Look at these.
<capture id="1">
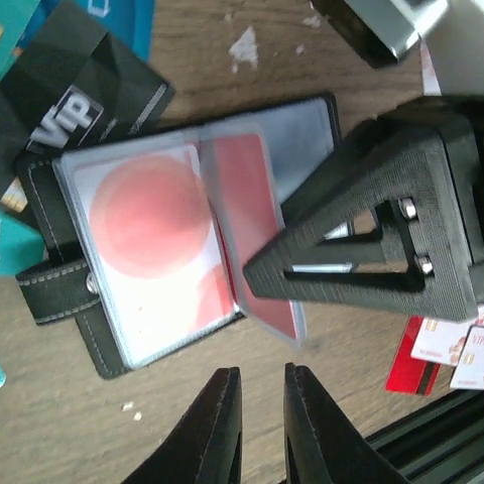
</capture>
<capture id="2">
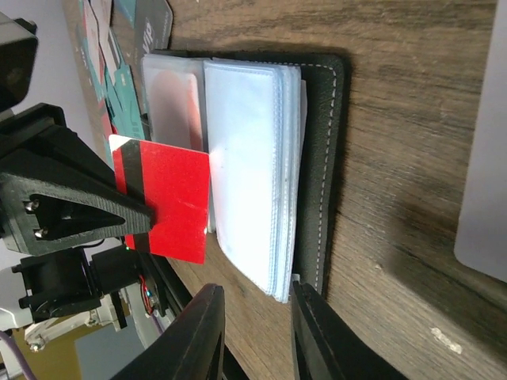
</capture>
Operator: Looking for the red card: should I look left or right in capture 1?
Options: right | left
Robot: right
